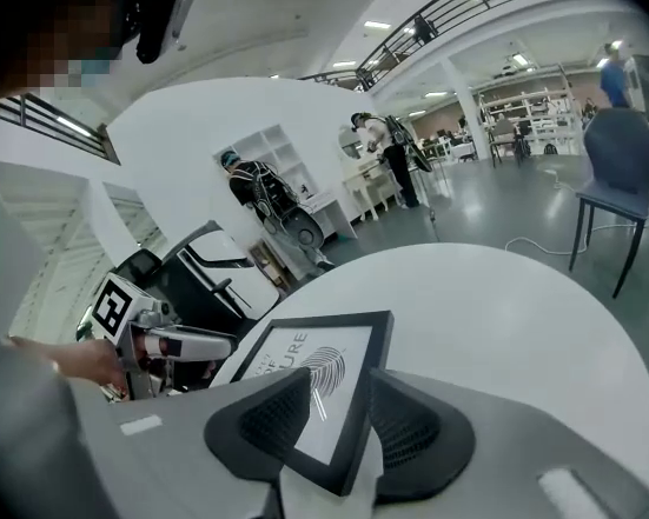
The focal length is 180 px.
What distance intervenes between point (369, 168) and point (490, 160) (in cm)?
275.8

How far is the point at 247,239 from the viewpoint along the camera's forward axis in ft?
7.67

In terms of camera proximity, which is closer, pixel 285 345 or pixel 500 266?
pixel 500 266

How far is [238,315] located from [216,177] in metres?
1.91

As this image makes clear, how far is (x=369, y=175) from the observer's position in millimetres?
2333

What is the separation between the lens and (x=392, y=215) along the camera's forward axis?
2.42 metres

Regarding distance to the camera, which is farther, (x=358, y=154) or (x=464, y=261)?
(x=358, y=154)

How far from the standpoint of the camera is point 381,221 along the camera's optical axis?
97.02 inches

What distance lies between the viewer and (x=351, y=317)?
18.7 cm

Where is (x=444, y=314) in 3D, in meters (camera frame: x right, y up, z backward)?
(0.110, -0.049, -0.136)

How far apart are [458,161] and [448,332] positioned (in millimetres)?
5450

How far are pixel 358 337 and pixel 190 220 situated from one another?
264.6 cm

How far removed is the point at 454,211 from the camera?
64.62 inches

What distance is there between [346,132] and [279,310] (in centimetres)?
318.0

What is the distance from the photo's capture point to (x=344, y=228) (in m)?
2.48

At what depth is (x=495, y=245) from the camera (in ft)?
3.11

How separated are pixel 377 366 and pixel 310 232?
1584 mm

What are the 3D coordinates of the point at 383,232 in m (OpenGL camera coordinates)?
(0.721, 0.342, -2.112)

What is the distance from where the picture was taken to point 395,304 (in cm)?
18.1

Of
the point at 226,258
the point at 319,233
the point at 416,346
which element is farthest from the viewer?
the point at 319,233

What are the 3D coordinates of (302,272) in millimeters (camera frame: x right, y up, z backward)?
(-282, -161, -2216)

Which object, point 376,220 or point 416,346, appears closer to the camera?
point 416,346

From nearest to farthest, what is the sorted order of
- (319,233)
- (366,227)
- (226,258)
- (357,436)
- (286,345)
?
(357,436)
(286,345)
(226,258)
(319,233)
(366,227)
